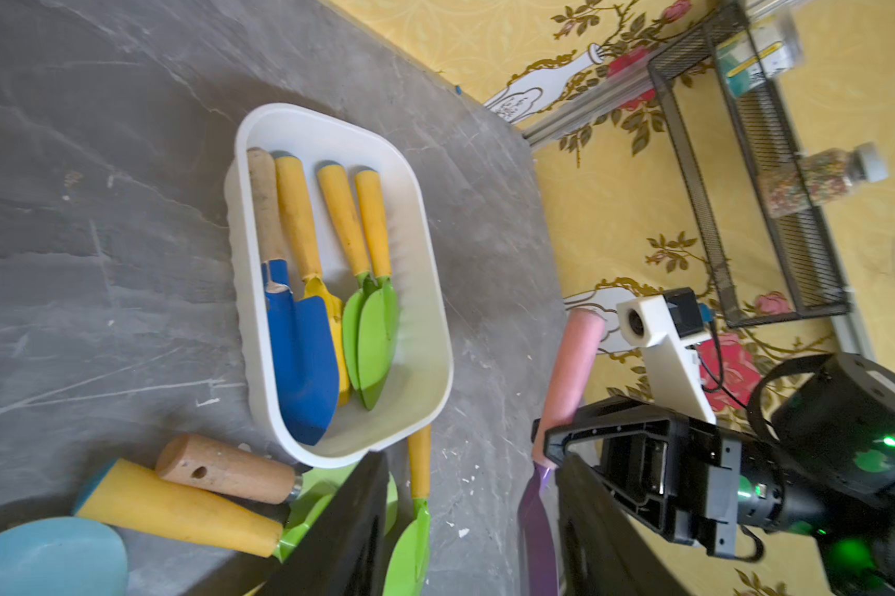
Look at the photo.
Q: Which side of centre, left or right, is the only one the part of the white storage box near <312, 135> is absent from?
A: right
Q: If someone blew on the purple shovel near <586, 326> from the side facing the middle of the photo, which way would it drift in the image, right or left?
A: right
